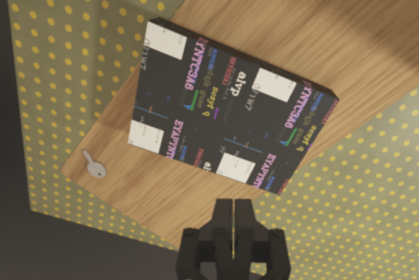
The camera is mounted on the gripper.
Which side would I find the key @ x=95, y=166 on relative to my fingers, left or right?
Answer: Left.
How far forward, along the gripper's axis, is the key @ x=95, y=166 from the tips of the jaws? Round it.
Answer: 16 cm.
